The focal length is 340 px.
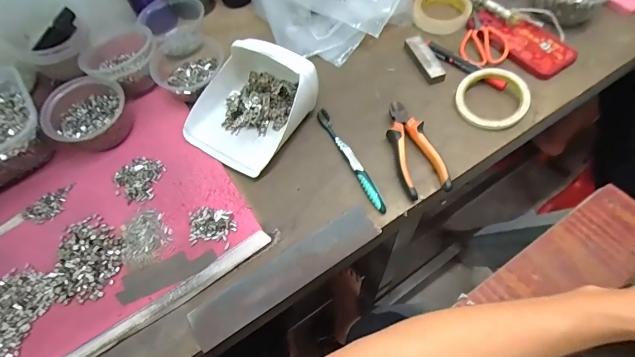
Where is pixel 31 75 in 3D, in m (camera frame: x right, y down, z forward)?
(-0.456, -0.165, 0.546)

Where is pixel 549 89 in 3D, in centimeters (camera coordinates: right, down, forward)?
(35.1, -13.5, 51.9)

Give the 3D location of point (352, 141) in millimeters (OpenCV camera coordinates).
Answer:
(51, -53, 499)

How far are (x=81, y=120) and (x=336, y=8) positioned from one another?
0.451 meters

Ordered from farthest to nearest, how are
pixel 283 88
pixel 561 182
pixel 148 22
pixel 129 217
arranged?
pixel 561 182 > pixel 148 22 > pixel 283 88 > pixel 129 217

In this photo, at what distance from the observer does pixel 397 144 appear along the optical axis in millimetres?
471

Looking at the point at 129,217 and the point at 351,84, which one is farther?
the point at 351,84

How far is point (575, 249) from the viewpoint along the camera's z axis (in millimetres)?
436

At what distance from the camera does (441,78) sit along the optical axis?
536 millimetres

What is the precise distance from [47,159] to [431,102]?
580mm

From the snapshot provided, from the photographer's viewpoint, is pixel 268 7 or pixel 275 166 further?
pixel 268 7

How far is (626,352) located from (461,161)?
0.843 feet

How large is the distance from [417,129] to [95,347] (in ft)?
1.562

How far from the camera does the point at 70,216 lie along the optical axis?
18.28 inches

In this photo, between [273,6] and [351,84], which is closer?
[351,84]

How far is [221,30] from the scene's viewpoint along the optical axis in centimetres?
60.1

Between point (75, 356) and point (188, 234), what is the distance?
17.4 centimetres

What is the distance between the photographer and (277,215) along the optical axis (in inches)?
17.67

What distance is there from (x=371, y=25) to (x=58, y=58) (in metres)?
0.516

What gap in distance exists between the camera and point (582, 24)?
57.9 centimetres

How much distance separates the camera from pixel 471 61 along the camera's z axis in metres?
0.548

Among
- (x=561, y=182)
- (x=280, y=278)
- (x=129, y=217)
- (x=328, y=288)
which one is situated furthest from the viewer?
(x=561, y=182)

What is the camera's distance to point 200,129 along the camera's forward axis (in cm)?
50.9
